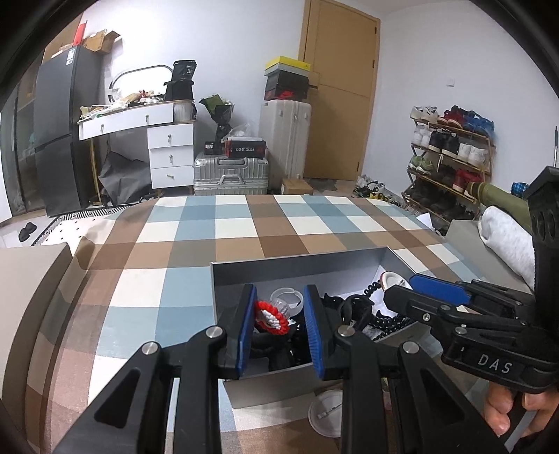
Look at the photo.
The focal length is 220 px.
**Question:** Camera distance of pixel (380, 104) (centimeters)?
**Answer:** 173.5 cm.

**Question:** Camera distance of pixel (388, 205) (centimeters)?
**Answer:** 52.4 cm.

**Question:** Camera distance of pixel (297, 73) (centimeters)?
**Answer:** 123.1 cm.

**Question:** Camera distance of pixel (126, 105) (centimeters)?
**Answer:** 97.7 cm.

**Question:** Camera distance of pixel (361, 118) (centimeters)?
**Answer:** 190.0 cm.

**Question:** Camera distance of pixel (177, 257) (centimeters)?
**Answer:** 25.3 cm.

